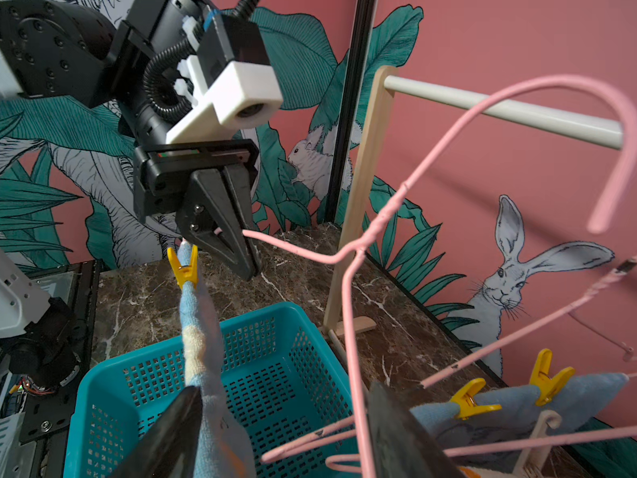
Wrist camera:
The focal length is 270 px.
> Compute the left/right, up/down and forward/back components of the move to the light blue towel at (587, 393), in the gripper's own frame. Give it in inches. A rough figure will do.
right by 11 inches, down by 6 inches, forward by 4 inches
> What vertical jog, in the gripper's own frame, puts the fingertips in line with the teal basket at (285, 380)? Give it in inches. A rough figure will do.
down by 13 inches
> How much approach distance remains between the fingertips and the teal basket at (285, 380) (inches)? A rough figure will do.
roughly 11 inches
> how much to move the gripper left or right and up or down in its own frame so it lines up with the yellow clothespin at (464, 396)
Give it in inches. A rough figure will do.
right by 6 inches, down by 5 inches
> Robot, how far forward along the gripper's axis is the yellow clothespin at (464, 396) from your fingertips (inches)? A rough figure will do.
roughly 4 inches
